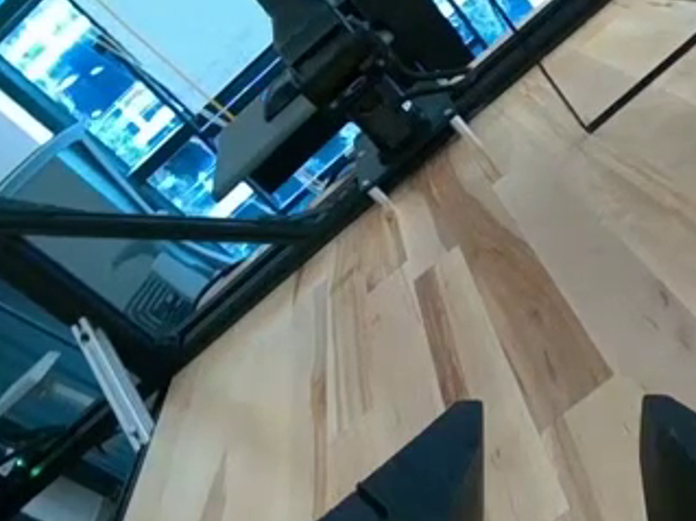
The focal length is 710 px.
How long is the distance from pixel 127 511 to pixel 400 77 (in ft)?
1.56

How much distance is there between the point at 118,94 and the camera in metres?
3.71

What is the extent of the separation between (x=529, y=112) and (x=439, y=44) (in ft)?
1.68

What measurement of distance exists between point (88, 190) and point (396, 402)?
1.76m

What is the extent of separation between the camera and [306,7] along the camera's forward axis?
0.68 meters

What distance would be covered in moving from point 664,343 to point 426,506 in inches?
10.12

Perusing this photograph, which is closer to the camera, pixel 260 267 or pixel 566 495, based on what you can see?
pixel 566 495

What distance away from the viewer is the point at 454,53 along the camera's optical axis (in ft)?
3.59

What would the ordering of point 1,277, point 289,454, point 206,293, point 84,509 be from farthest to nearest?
point 84,509
point 206,293
point 1,277
point 289,454

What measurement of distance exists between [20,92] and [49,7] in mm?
427

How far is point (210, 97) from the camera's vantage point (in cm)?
351.9

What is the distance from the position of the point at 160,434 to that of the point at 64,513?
9.526ft

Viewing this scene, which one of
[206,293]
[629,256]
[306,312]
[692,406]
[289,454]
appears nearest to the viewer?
[692,406]

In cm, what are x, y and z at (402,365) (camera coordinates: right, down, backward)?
(3.6, 6.8, -45.7)

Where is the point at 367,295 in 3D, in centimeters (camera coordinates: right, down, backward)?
(1.8, 2.9, -58.3)

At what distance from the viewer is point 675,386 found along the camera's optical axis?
0.27 m

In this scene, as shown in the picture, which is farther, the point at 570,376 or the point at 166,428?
the point at 166,428

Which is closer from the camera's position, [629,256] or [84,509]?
[629,256]

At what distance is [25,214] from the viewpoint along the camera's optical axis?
75.1 cm

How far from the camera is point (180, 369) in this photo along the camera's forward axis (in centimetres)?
82.3

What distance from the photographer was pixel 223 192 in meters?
1.14

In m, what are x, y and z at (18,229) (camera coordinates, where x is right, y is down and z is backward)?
(-0.305, -0.027, -0.753)

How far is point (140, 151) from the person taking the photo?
3808 millimetres
